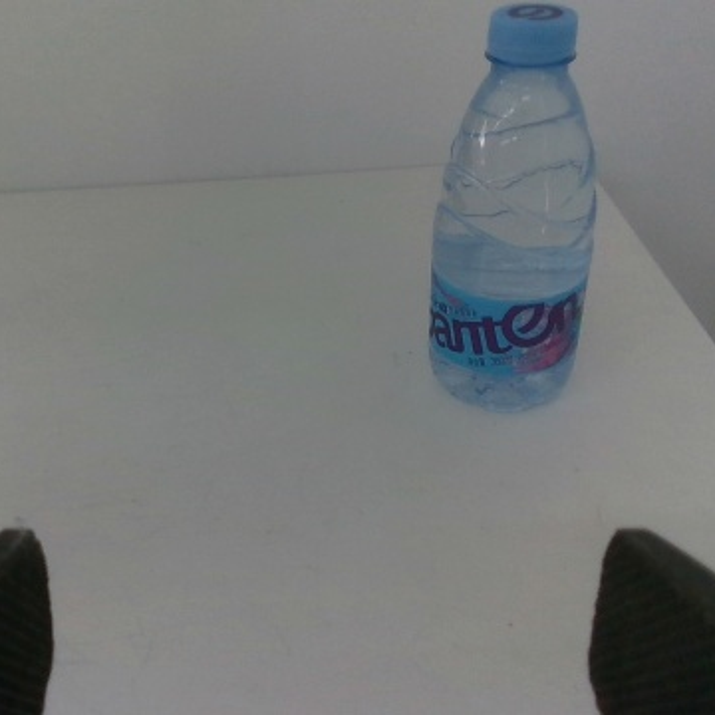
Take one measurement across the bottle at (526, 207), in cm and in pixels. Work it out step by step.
Actual size ~ 6.1 cm
Endpoints: (442, 201), (594, 213)
Size in the image = sqrt((594 - 442)**2 + (213 - 201)**2) = 152 px
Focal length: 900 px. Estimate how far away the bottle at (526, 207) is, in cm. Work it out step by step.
Distance = focal length * actual size / size in the image = 900 * 6.1 / 152 = 36.1 cm
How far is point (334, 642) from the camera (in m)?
0.308
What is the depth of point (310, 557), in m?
0.340
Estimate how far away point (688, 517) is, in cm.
34.8
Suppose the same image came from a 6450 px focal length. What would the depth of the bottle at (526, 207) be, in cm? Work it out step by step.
Distance = focal length * actual size / size in the image = 6450 * 6.1 / 152 = 258.8 cm
